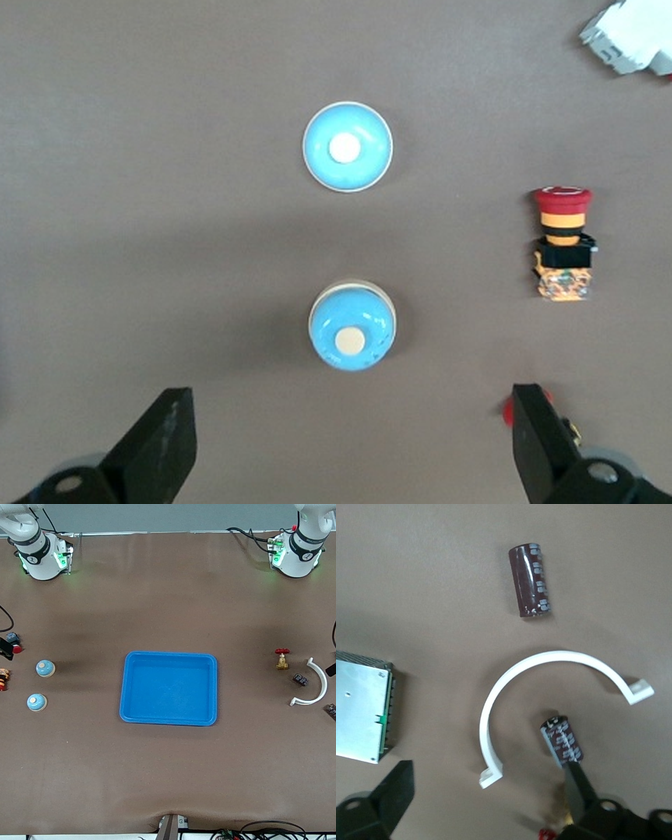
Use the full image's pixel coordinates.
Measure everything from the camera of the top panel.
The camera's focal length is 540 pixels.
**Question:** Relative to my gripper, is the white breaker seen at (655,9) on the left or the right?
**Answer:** Right for the white breaker seen at (655,9).

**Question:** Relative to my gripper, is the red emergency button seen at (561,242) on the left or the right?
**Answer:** Right for the red emergency button seen at (561,242).

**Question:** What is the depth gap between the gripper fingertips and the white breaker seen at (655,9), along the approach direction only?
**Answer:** I'd say 19.3cm.

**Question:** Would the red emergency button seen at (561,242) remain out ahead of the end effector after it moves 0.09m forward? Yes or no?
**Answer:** Yes

